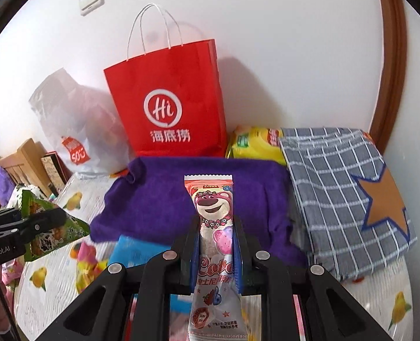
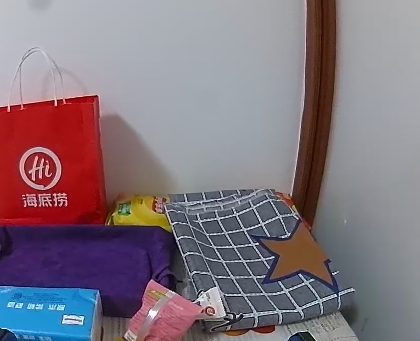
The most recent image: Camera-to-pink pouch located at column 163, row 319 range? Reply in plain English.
Along the camera's viewing axis, the pink pouch located at column 163, row 319 is 12.9 in out.
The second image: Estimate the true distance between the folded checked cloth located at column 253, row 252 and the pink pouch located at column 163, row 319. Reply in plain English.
The straight-line distance between the folded checked cloth located at column 253, row 252 and the pink pouch located at column 163, row 319 is 10.0 in.
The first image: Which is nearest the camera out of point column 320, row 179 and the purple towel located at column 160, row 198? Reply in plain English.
Of point column 320, row 179 and the purple towel located at column 160, row 198, the one in front from the camera's view is point column 320, row 179.
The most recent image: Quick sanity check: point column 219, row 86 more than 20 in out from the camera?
Yes.
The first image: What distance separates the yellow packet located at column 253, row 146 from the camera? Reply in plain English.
The distance from the camera to the yellow packet located at column 253, row 146 is 15.2 in.
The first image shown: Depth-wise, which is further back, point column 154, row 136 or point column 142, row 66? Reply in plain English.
Of the pair point column 154, row 136 and point column 142, row 66, the one farther out is point column 154, row 136.
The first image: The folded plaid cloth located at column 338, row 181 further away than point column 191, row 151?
No.
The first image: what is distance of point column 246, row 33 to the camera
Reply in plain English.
The depth of point column 246, row 33 is 12.1 in.
